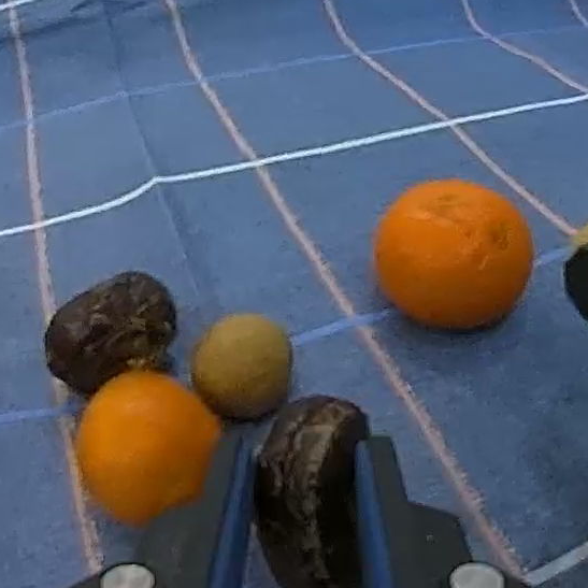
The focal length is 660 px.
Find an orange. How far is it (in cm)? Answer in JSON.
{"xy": [456, 252], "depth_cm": 17.3}
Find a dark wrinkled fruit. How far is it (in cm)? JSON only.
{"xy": [306, 479], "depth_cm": 11.2}
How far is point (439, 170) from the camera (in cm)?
25.5
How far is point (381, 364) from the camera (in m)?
0.182
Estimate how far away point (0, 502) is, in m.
0.149
